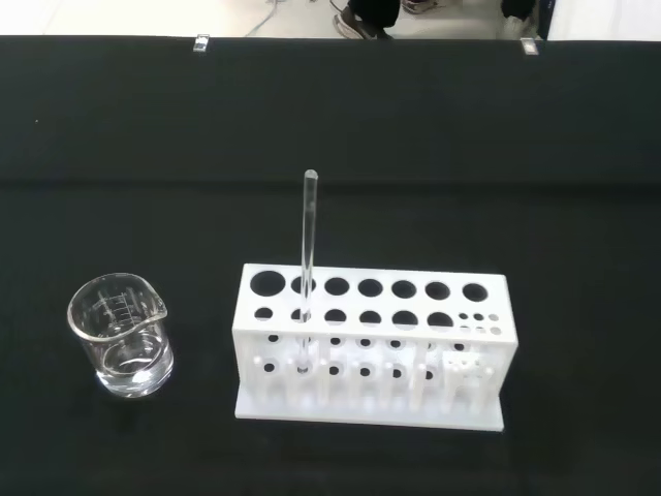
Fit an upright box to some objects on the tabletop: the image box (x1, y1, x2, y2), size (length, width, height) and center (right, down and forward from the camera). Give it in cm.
- clear glass beaker: [67, 273, 174, 398], [7.0, 6.7, 9.8], [-17.6, 7.7, 54.5] cm

